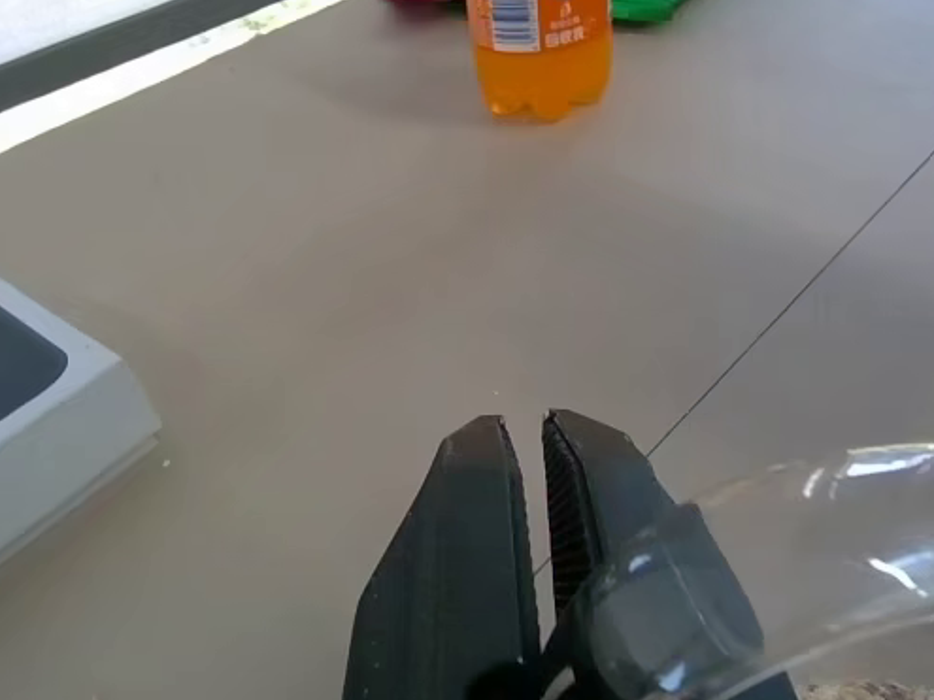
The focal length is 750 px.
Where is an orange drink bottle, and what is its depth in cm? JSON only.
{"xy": [540, 16], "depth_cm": 29.5}
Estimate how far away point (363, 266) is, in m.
0.264
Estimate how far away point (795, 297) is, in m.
0.221
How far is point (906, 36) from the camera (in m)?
0.333
